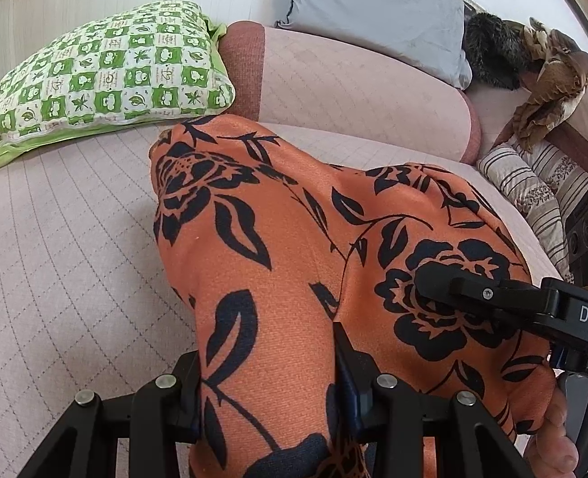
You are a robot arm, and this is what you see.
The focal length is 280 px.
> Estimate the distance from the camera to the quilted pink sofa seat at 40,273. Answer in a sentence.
It's roughly 18 cm from the lens.
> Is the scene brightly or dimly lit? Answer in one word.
Brightly
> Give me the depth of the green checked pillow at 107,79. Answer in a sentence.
I'd estimate 30 cm.
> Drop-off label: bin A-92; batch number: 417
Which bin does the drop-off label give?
Bin A-92
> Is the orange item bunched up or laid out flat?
Bunched up
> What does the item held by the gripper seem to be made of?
It seems to be made of soft fabric.
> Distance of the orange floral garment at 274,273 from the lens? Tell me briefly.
9 cm.
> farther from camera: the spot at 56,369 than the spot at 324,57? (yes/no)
No.
